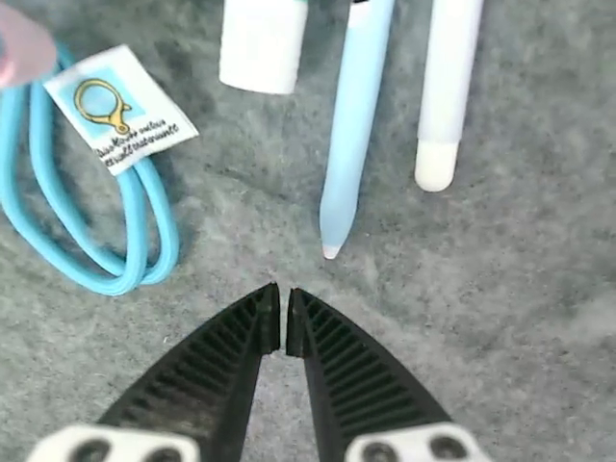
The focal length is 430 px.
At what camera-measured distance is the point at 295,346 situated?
124 millimetres

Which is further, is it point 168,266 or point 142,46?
point 168,266

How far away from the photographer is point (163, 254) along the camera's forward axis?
0.142 meters

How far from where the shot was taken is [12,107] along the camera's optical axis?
0.127 metres

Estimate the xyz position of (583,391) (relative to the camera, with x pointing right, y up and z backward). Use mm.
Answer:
(105, -63, -171)

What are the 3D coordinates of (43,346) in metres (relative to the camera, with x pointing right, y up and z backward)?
(-0.104, -0.044, -0.165)

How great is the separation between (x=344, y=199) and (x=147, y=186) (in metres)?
0.061

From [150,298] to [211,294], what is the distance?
0.072 ft

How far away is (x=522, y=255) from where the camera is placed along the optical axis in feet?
0.483

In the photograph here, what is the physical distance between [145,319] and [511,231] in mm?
132

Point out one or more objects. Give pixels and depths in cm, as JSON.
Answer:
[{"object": "light blue pen", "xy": [355, 124], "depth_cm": 12.1}, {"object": "white tube", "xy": [260, 44], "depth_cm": 10.5}]

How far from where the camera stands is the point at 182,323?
16.0 cm

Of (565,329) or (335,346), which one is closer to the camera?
(335,346)

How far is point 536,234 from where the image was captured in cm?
14.4

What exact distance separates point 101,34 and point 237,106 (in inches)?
1.60

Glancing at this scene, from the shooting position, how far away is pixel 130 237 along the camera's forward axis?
5.47 inches

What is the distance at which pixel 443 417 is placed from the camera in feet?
0.272

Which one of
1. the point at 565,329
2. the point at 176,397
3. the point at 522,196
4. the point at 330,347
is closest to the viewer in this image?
the point at 176,397
